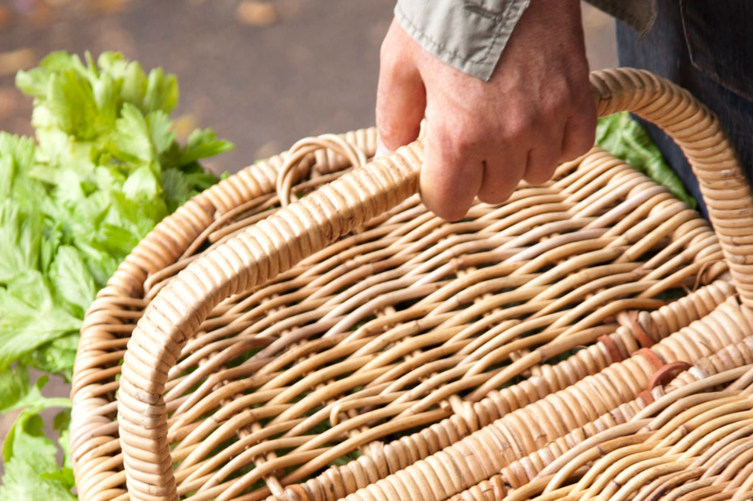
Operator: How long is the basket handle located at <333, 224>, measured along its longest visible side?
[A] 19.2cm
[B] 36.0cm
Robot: [B] 36.0cm
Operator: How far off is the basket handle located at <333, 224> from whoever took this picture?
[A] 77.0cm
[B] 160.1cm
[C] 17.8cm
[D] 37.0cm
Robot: [A] 77.0cm
